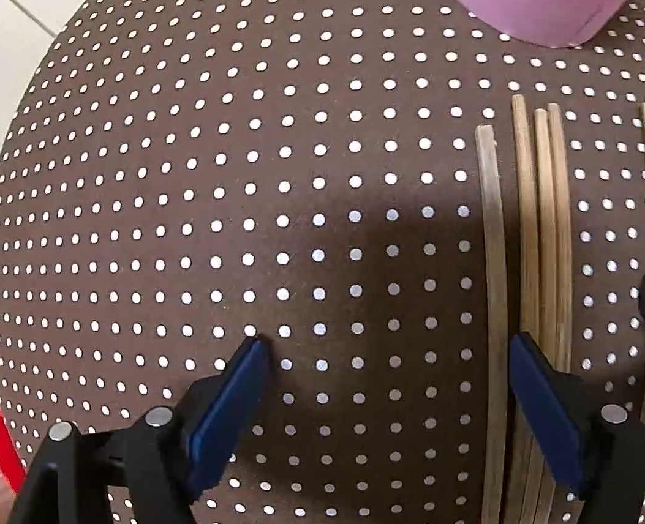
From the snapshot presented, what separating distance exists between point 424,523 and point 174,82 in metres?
0.198

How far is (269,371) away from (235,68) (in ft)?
0.367

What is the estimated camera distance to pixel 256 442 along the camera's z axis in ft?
0.414

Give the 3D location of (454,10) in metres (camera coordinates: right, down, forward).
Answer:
(0.049, -0.101, 0.120)

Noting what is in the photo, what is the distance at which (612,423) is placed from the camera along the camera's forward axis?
2.46 inches

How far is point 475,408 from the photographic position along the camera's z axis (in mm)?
116

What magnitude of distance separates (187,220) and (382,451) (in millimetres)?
106

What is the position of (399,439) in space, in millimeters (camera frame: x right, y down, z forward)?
(24, 62, 119)

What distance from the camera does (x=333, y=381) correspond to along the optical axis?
0.402ft

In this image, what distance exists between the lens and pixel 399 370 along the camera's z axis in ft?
0.393

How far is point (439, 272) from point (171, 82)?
0.127 metres

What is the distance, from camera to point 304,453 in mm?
124

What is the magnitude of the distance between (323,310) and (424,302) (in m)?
0.033

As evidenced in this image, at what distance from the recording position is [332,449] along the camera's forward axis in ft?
0.402

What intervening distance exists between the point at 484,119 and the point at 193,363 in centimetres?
13.7

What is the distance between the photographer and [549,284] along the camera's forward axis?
0.360ft

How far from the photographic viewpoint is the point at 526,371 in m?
0.097

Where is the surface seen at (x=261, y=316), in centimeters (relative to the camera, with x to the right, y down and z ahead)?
(-2.1, 1.8, 12.6)
